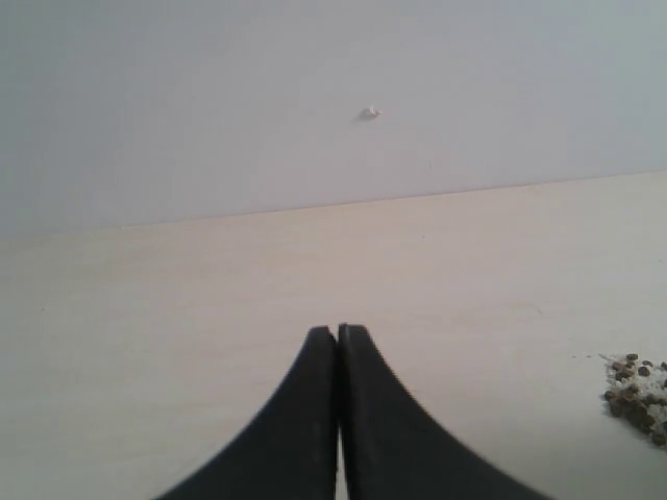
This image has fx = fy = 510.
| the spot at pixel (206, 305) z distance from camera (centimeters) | 52.2 |
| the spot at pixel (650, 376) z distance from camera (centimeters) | 39.6 |
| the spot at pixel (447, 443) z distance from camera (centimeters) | 7.1 |
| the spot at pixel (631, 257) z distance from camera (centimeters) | 55.3 |
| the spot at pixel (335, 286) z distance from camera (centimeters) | 53.8 |
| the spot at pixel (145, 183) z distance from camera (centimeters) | 68.1 |
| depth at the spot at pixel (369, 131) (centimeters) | 67.9 |
